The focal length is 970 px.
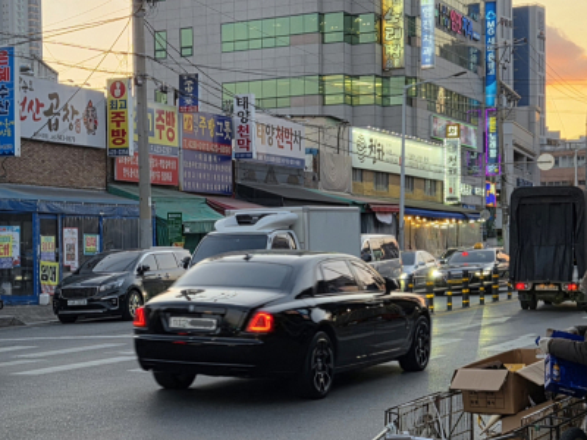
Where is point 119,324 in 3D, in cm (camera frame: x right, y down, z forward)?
(-379, 228, 2112)

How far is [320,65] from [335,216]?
44.1 metres

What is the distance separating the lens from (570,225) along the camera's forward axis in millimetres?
24120

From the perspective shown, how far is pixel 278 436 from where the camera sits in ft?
27.3

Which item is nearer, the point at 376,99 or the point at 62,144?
the point at 62,144

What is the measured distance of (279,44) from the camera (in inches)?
2715

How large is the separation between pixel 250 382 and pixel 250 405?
5.39ft

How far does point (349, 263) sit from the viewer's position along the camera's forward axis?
38.7 feet

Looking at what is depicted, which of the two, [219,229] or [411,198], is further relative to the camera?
[411,198]

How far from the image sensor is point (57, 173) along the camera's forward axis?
3069 cm

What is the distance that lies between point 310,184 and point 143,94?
75.3 feet

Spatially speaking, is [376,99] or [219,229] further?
[376,99]

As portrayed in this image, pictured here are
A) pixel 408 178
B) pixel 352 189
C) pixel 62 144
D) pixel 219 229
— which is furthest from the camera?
pixel 408 178

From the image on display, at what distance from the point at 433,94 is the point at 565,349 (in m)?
66.2

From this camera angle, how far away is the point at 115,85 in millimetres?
32591

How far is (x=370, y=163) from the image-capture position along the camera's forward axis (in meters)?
55.7

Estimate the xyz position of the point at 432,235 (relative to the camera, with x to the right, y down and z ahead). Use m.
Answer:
(8.70, 0.97, 61.21)

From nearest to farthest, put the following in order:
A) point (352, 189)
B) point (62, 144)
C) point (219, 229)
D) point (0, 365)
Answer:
point (0, 365)
point (219, 229)
point (62, 144)
point (352, 189)

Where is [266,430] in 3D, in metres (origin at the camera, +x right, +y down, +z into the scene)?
(-0.24, 1.87, 8.61)

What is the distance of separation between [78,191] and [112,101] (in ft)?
11.4

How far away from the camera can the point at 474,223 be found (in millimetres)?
71844

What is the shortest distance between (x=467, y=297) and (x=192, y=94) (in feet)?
54.0

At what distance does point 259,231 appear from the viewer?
67.3ft
